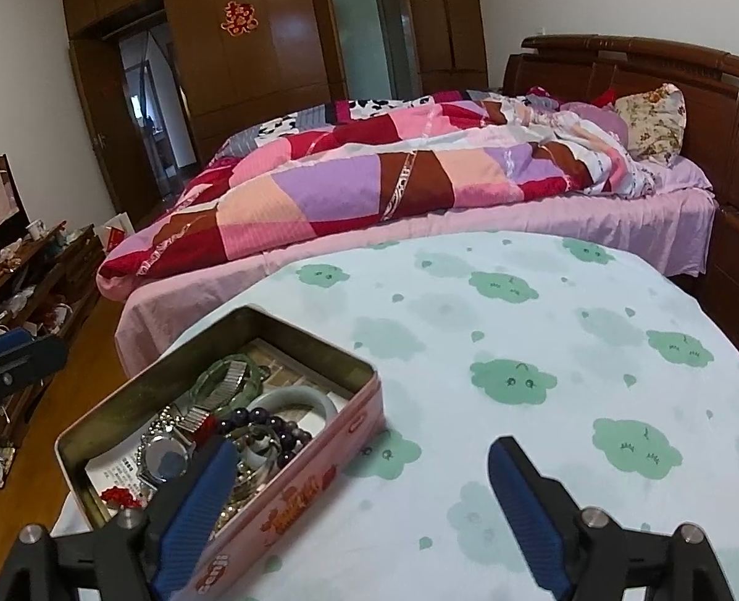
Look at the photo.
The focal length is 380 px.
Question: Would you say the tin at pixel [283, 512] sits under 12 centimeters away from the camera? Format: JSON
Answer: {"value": false}

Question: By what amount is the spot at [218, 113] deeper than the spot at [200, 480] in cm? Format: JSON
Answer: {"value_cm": 266.2}

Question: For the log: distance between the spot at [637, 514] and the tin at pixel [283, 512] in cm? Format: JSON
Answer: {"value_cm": 21.0}

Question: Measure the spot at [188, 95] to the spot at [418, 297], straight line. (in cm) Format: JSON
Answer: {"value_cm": 323.8}

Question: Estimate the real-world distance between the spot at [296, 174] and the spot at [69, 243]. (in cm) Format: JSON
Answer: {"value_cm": 169.9}

